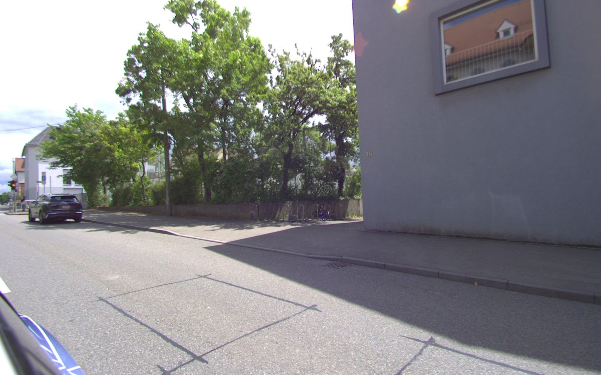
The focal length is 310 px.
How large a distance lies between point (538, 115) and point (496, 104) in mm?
962

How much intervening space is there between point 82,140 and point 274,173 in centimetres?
2438

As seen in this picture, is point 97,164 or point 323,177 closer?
point 323,177

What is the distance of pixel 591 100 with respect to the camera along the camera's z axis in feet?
22.9

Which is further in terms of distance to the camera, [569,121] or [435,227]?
[435,227]

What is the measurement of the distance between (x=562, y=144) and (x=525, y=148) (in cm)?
69

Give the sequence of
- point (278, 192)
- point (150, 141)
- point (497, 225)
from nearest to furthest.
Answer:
point (497, 225)
point (278, 192)
point (150, 141)

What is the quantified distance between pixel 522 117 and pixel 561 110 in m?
0.74

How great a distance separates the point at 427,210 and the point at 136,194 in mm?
21959

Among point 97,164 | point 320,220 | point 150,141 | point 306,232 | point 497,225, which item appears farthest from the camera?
point 97,164

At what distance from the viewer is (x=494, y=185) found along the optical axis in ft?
26.8

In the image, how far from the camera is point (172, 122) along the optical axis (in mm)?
16588

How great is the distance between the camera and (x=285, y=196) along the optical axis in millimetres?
16456

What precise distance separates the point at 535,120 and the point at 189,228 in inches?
459

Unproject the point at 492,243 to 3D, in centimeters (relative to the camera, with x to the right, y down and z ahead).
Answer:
(466, 131, 738)

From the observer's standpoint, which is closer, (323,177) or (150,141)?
(323,177)

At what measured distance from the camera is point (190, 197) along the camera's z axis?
739 inches

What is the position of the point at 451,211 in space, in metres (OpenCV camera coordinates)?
(4.42, 0.70, 8.84)

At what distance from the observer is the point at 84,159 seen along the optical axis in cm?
2904

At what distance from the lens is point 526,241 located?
24.4 feet

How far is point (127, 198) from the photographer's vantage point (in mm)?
25570

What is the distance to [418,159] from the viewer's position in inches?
373

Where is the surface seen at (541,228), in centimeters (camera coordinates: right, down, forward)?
(592, 99, 751)
